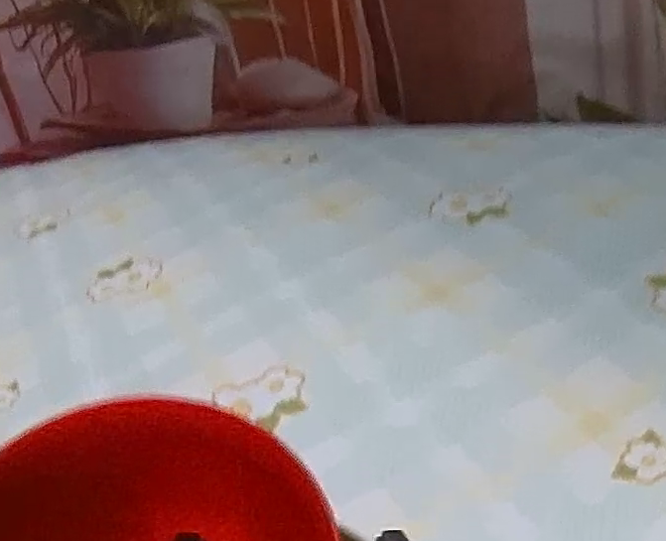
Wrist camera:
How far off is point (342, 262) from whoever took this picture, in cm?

The distance from the camera to point (342, 262) is 39.3 centimetres.

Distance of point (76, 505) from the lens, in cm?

The z-distance from the camera to point (76, 505) is 19.0 centimetres.

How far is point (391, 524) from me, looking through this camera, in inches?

In this image, the depth of point (391, 524) is roughly 10.0 inches.

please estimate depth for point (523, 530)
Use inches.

Point (523, 530) appears at a camera distance of 9.5 inches.

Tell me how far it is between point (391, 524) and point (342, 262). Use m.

distance from point (391, 524) to point (342, 262) is roughly 0.168 metres

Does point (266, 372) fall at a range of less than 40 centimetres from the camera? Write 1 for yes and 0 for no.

1

